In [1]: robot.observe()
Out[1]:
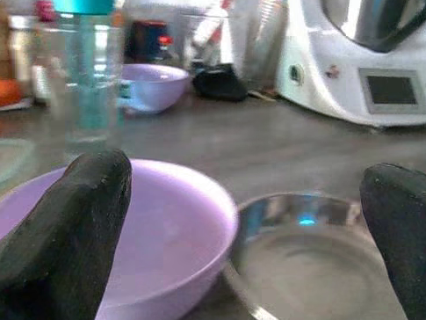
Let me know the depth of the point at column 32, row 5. Roughly 64.0 centimeters from the viewpoint.
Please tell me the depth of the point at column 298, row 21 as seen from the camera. I'd say 60.0 centimeters.
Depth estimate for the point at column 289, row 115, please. 64.4 centimeters from the camera.
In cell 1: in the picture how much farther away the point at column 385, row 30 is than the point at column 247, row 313 About 36.0 centimeters.
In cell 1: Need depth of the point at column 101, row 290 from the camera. It's roughly 8.3 centimeters from the lens.
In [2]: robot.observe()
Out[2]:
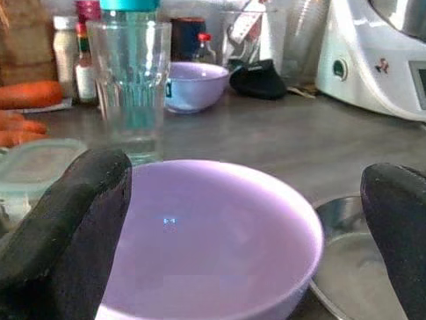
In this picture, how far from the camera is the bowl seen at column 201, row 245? 24.4 centimeters, roughly.
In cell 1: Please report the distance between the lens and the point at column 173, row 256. It's roughly 25.1 centimeters from the lens.
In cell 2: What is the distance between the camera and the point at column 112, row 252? Somewhere near 8.7 centimeters.
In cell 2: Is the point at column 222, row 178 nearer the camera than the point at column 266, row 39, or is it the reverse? The point at column 222, row 178 is nearer.
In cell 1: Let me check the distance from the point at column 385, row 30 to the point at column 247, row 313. Straight line: 55.1 centimeters.
